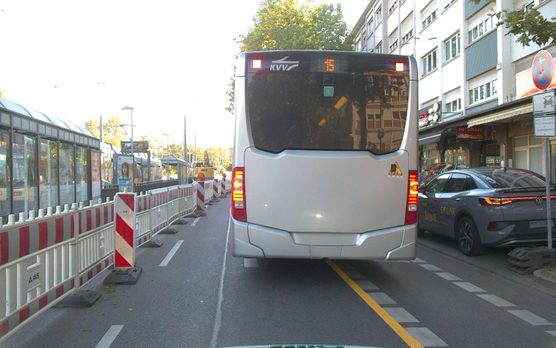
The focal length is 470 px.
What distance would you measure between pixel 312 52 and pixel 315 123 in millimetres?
862

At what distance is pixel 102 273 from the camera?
6.46 m

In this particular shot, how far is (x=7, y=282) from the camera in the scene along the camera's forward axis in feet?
12.6

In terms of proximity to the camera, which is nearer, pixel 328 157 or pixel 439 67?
pixel 328 157

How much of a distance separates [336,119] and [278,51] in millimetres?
1148

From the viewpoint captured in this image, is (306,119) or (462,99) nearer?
(306,119)

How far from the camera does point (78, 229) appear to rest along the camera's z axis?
550 cm

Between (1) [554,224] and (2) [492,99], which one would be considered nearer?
(1) [554,224]

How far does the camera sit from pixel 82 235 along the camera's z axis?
18.3ft

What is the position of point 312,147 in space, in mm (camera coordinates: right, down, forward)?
(395, -291, 6103)

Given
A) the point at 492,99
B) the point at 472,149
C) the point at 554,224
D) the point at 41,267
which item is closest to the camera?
the point at 41,267

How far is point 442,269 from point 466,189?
2.24m

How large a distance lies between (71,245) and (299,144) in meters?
2.93

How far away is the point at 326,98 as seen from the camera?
6073 mm

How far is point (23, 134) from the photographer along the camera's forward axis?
1081 centimetres

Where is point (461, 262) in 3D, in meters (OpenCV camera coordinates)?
(3.21, 1.56, 8.38)

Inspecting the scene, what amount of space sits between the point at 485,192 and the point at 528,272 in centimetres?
173

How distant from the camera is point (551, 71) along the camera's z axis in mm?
7214

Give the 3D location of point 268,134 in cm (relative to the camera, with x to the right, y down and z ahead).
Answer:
(-18, -45, 603)

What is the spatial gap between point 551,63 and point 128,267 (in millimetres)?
6988

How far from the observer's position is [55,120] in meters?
12.9

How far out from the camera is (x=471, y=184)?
9.15 metres

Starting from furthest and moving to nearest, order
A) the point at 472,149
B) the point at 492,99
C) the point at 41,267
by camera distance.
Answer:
the point at 472,149, the point at 492,99, the point at 41,267
